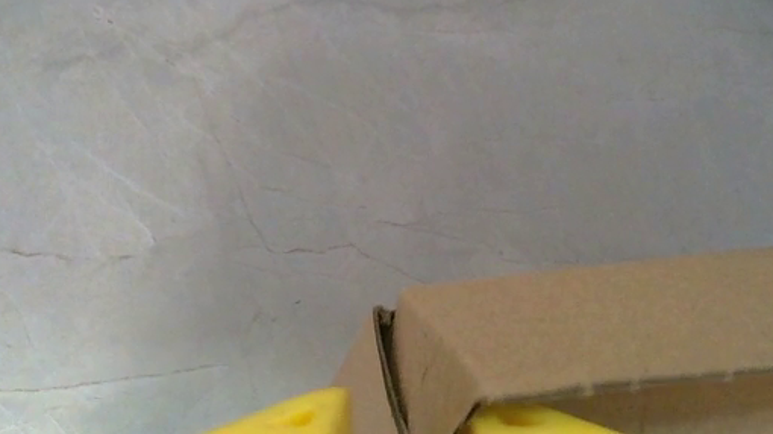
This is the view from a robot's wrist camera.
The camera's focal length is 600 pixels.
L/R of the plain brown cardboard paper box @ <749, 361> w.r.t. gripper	right
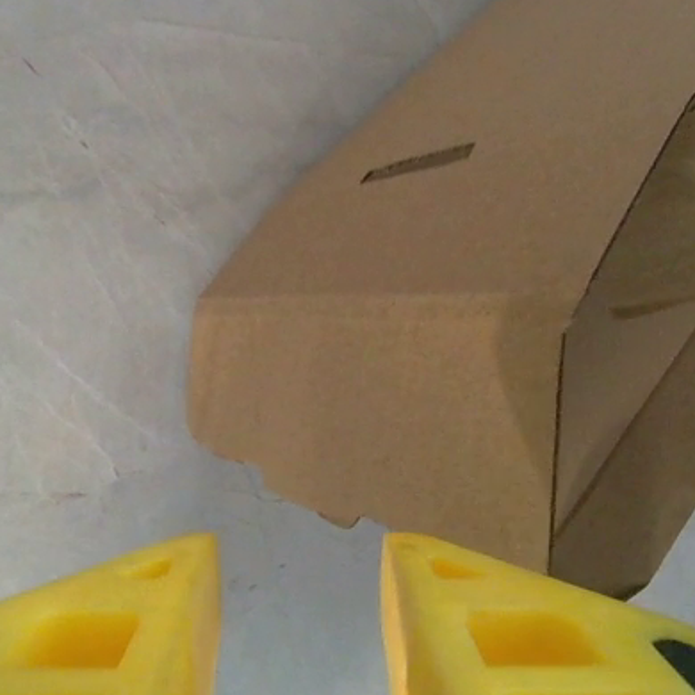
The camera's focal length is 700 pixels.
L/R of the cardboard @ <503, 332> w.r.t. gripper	right
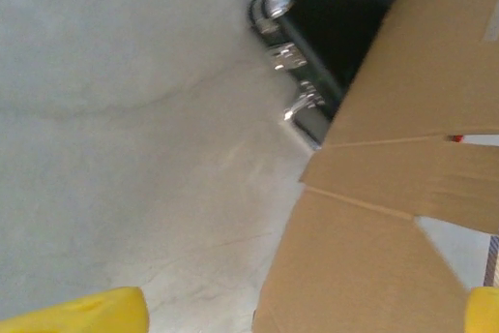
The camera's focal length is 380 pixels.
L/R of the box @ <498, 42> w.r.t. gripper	right
